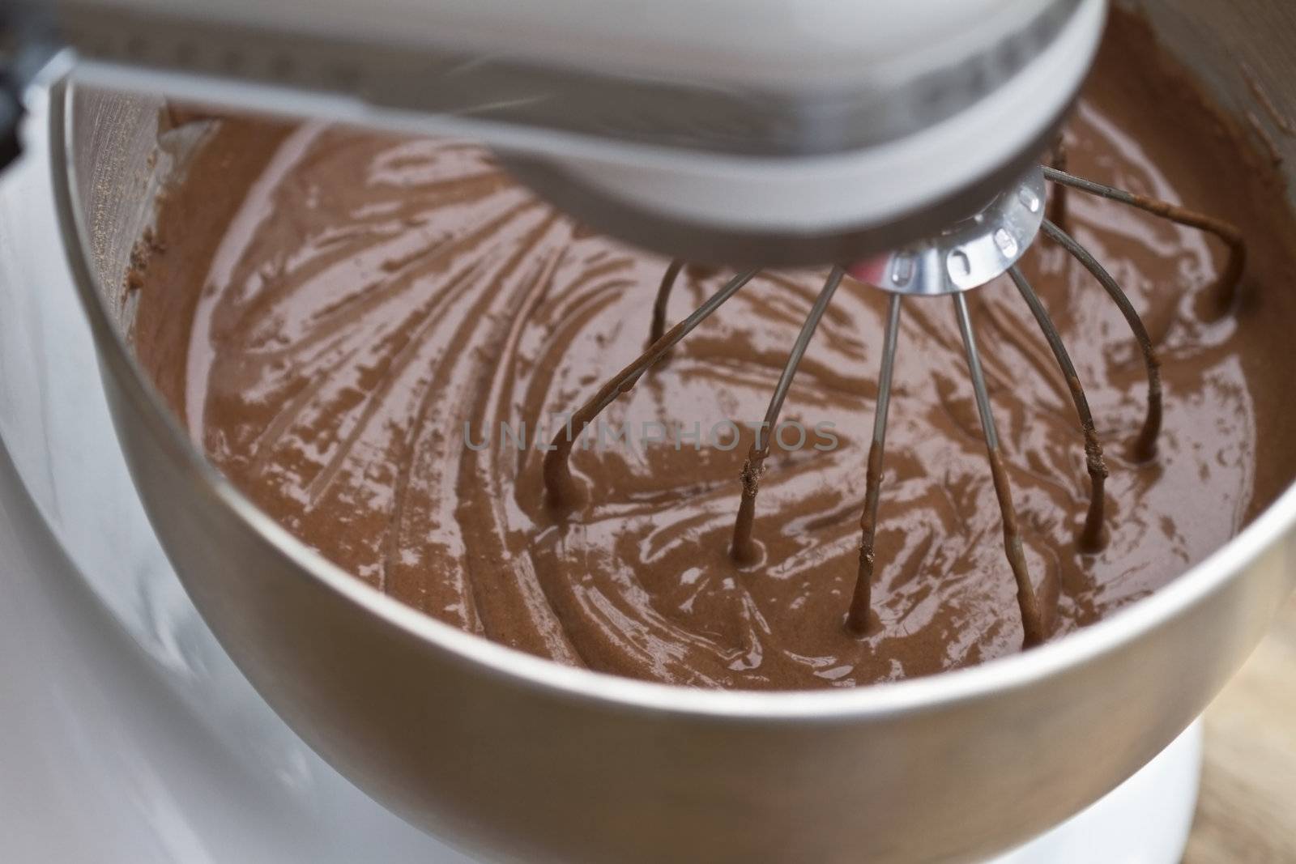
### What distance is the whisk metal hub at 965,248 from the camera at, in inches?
18.2 in

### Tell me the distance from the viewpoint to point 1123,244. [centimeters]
62.2 cm

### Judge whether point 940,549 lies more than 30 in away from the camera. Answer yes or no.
no

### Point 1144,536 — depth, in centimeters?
56.1 cm

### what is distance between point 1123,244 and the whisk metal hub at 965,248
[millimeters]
175 mm

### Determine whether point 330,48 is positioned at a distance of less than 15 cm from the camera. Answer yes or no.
no

